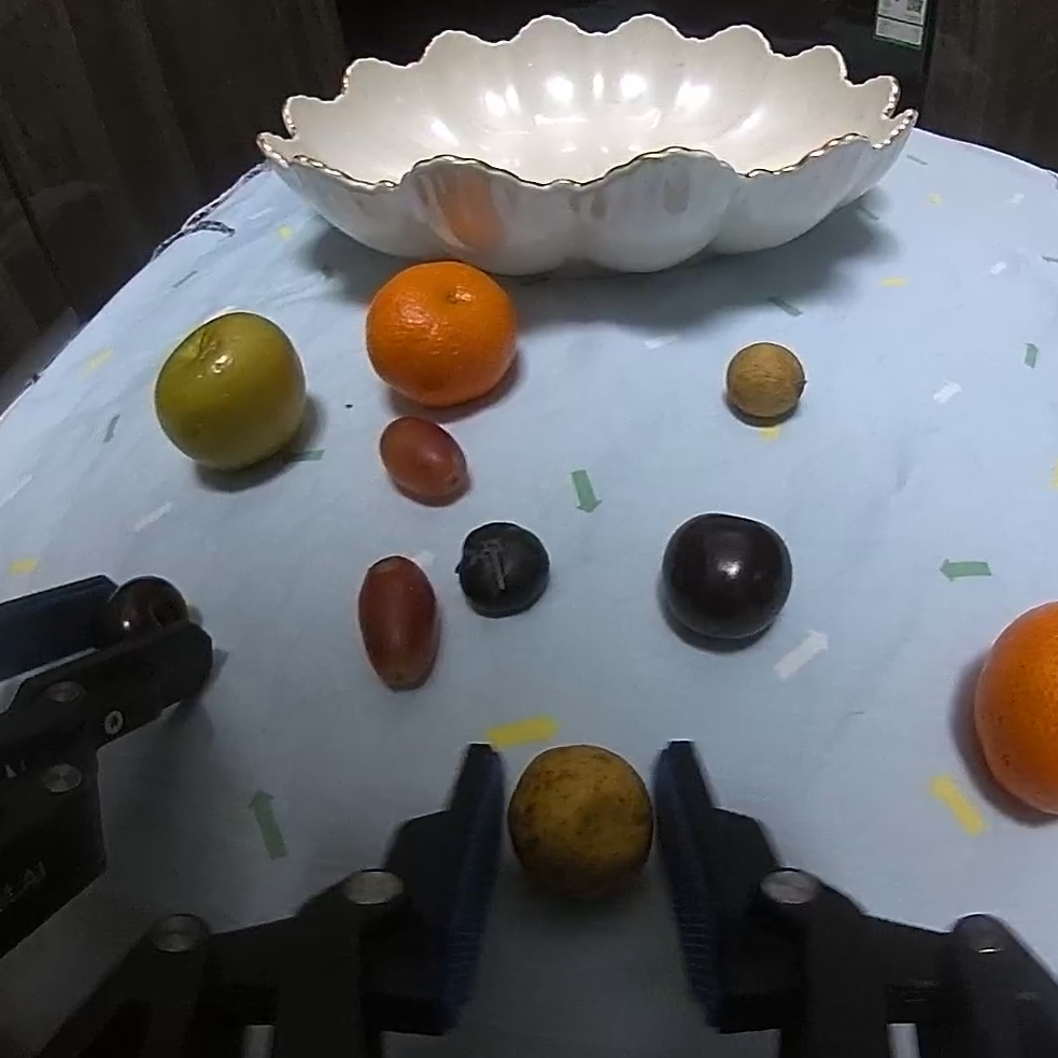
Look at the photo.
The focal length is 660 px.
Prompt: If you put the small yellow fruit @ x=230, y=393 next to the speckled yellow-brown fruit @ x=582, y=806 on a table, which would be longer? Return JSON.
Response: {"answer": "small yellow fruit"}

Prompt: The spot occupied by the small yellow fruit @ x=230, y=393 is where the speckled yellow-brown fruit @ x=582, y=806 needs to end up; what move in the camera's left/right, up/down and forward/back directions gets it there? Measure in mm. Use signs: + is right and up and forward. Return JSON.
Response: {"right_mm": -97, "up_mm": 89, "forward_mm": 56}

